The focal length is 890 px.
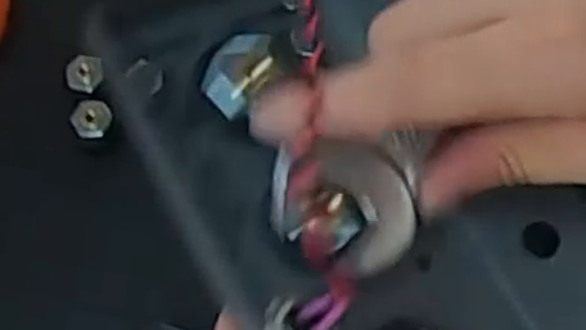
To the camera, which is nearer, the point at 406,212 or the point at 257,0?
the point at 406,212

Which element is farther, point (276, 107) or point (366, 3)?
point (366, 3)

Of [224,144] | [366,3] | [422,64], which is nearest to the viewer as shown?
[422,64]

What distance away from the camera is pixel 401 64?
8.63 inches

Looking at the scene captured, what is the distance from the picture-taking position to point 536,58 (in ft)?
0.656

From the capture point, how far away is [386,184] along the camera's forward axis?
9.17 inches

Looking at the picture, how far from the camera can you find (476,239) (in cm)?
25.2

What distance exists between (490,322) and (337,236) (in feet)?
0.165

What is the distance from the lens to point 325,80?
0.230 m

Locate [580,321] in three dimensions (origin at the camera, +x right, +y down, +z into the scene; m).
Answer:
(0.078, 0.043, 0.246)

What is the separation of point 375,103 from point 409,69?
1.2 cm

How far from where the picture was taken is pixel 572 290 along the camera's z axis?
0.249 meters

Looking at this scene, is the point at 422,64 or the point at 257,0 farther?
the point at 257,0

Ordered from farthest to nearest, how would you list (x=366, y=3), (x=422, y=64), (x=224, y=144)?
(x=366, y=3)
(x=224, y=144)
(x=422, y=64)

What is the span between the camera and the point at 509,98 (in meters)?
0.208

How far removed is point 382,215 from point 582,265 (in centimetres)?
6.3

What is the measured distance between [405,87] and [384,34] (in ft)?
0.064

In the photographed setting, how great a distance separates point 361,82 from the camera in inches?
8.80

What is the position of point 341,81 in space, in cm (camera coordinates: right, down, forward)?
(1.2, -2.1, 22.7)

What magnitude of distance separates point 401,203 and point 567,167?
4.2 centimetres

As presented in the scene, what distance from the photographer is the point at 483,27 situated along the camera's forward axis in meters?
0.211

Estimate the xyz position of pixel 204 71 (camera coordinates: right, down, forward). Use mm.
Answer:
(-25, -26, 250)

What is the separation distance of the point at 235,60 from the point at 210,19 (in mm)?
24
